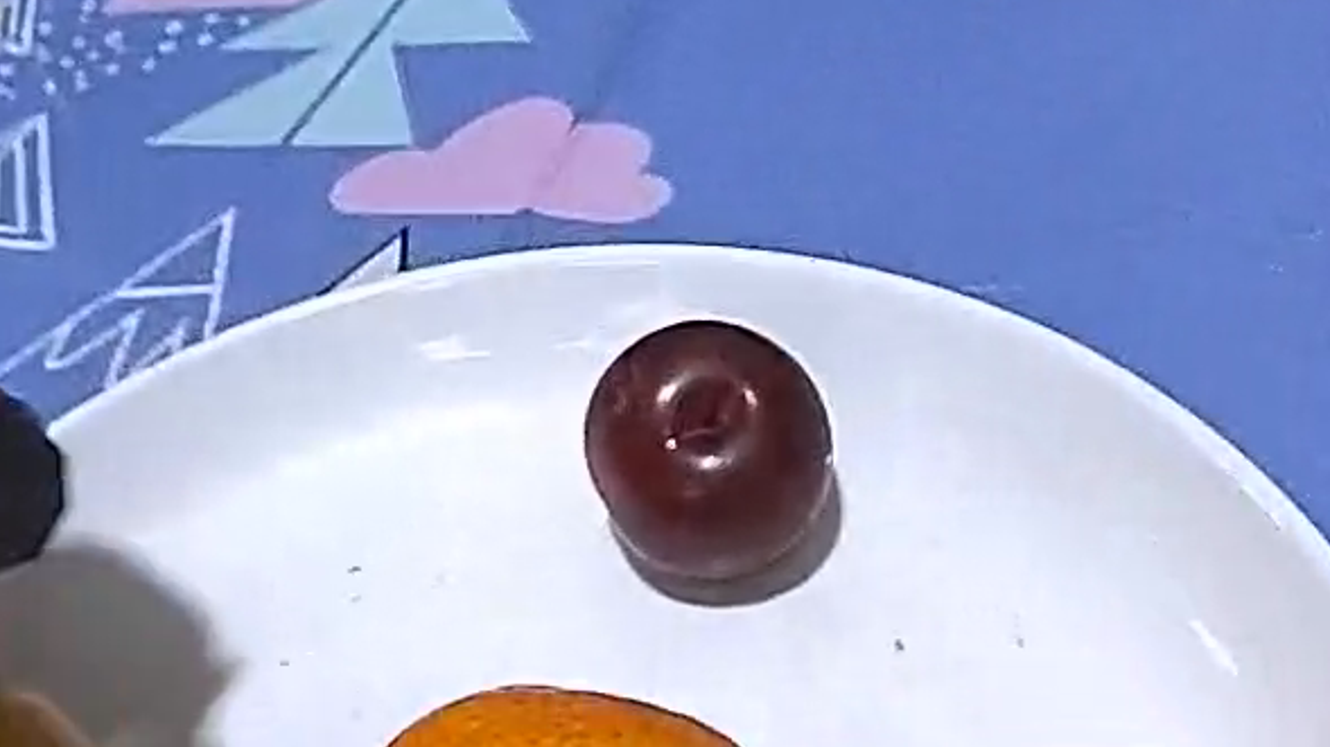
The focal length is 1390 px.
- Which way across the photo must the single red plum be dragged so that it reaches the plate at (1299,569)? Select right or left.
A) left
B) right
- B
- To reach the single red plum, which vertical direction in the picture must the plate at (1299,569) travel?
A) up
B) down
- A
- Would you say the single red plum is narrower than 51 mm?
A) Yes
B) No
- A
